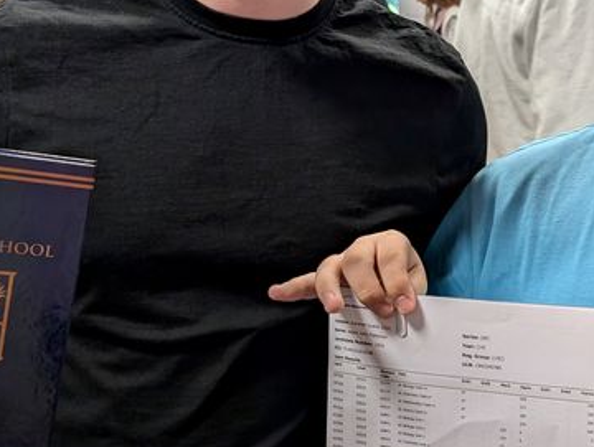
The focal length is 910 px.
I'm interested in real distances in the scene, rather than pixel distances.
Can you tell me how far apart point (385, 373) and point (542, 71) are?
1027 mm

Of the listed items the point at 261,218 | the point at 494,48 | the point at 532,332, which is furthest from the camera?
the point at 494,48

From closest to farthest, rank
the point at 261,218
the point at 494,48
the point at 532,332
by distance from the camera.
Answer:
1. the point at 532,332
2. the point at 261,218
3. the point at 494,48

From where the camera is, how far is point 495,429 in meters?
0.85

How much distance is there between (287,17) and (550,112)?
87cm

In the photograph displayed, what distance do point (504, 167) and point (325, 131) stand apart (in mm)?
206

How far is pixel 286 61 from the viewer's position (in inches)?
39.7

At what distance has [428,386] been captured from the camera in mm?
876

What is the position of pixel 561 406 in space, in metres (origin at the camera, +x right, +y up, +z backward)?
(0.24, -0.17, -0.82)

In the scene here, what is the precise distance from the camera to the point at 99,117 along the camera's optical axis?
3.28ft

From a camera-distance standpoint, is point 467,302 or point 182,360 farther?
point 182,360

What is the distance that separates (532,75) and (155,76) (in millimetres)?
995

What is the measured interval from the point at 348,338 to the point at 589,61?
1.01 m

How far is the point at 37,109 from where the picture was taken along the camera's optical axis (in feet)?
3.33

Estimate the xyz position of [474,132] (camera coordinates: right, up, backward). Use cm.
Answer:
(22, 11, -110)

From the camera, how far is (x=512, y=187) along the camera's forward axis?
990 mm

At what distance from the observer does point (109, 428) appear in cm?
100

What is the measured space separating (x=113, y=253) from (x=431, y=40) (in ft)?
1.46

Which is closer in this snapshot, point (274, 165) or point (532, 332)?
point (532, 332)

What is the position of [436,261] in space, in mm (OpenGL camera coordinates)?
(163, -44, -1063)

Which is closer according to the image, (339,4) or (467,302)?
(467,302)

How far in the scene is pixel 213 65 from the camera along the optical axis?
1.00 m

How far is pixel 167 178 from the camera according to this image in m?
0.99
